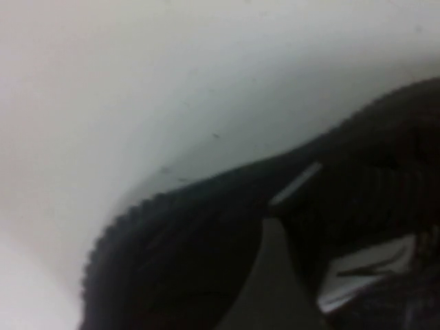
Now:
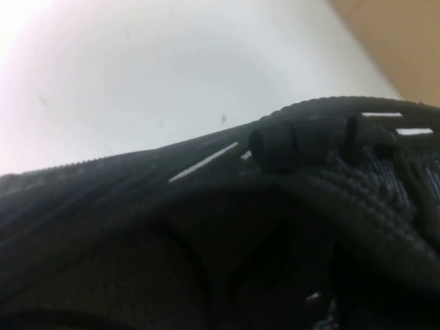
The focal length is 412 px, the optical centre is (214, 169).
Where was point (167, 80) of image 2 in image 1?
out of view
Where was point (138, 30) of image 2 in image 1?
out of view
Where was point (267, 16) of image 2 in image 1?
out of view
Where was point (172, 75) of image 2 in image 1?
out of view
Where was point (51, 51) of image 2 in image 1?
out of view
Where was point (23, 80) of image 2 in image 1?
out of view
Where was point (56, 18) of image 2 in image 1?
out of view
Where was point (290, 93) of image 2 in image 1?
out of view
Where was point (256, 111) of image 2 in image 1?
out of view
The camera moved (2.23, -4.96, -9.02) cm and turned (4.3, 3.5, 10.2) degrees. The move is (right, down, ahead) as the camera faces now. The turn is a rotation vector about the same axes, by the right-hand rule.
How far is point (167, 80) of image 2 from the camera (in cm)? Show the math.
Match in image 1: out of view, so can't triangulate
Depth ≈ 31.7 cm
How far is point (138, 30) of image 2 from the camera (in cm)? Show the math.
Match in image 1: out of view, so can't triangulate
Depth ≈ 31.9 cm
